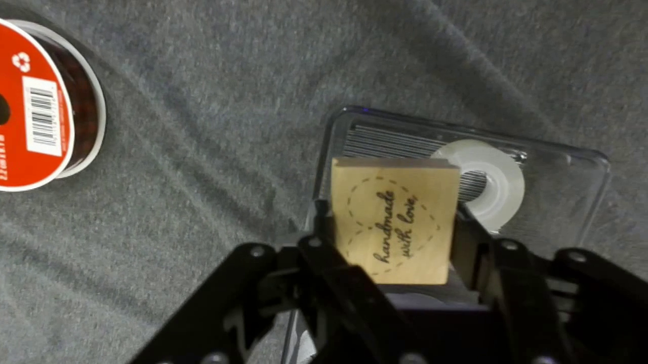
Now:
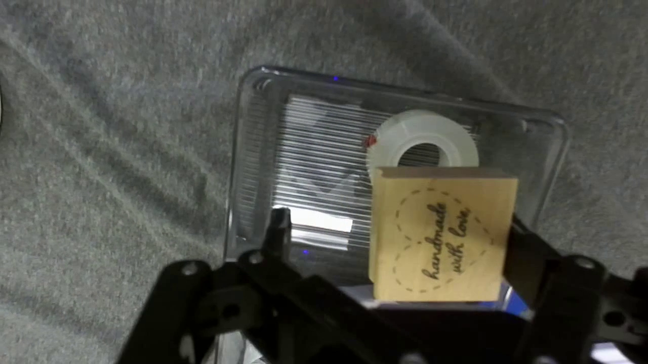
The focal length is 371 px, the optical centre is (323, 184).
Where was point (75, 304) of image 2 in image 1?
[149, 297]
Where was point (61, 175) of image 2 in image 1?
[149, 184]
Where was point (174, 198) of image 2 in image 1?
[246, 208]
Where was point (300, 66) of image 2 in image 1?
[367, 99]
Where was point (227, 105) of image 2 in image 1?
[300, 130]
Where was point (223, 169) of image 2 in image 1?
[292, 185]
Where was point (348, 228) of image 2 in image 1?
hidden
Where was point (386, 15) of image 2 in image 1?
[446, 57]
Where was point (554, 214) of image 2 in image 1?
[590, 237]
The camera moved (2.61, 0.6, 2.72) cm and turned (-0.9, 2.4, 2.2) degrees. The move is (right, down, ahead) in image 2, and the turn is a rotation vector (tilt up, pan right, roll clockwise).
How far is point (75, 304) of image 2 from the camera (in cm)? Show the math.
Same point in image 1: (149, 297)
Lens distortion: small
Without the rotation = (149, 297) rotated by (0.9, -2.4, -2.2) degrees = (135, 300)
Shift in x = 135 - 75 = 60 px
Pixels from centre = 135 - 323 = -188 px
Depth = (focal length · move right - pixels from centre · move ahead) / shift = (371 · 2.61 - (-188) · 2.72) / 60 = (968.31 - (-511.36)) / 60 = 1479.67 / 60 = 24.7 cm
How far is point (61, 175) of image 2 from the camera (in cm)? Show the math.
Same point in image 1: (149, 184)
Lens distortion: small
Without the rotation = (149, 184) rotated by (0.9, -2.4, -2.2) degrees = (130, 185)
Shift in x = 130 - 61 = 69 px
Pixels from centre = 130 - 323 = -193 px
Depth = (focal length · move right - pixels from centre · move ahead) / shift = (371 · 2.61 - (-193) · 2.72) / 69 = (968.31 - (-524.96)) / 69 = 1493.27 / 69 = 21.6 cm
